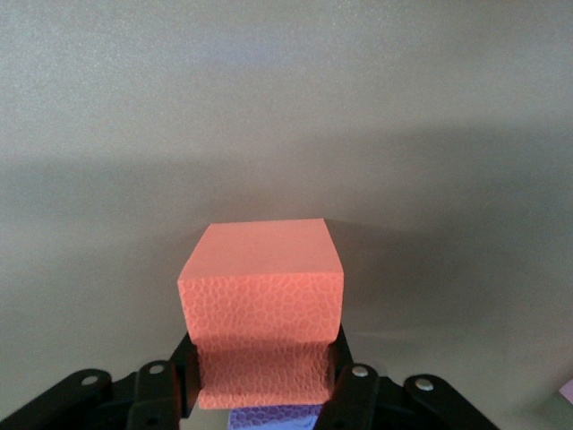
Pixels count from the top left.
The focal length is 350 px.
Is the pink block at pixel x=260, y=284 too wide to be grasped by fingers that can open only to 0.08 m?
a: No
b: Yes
a
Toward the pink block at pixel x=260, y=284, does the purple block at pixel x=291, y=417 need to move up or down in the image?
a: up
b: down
a
